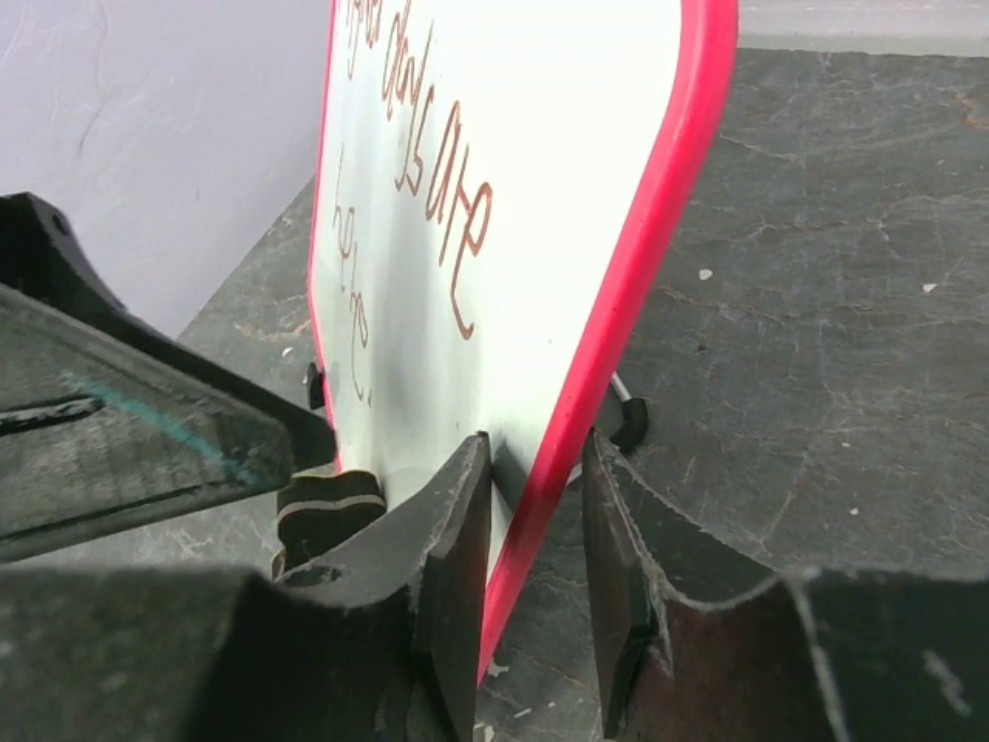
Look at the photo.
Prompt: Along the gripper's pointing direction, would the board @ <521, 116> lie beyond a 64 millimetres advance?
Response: Nope

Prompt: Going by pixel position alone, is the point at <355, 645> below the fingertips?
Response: Yep

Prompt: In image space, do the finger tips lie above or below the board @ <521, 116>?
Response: Below

